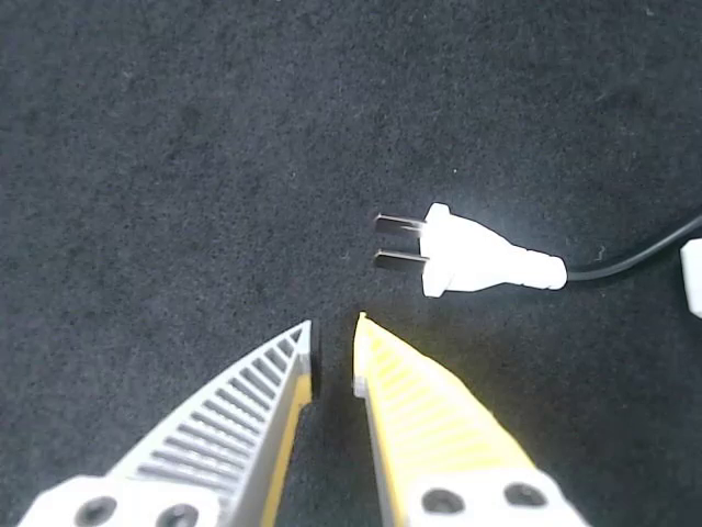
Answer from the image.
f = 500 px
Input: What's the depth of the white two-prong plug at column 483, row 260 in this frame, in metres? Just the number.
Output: 0.131
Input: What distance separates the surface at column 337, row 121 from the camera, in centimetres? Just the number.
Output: 14.9
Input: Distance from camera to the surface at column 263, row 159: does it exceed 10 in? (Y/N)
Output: N
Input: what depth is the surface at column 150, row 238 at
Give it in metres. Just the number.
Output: 0.146
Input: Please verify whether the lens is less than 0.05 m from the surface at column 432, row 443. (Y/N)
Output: N
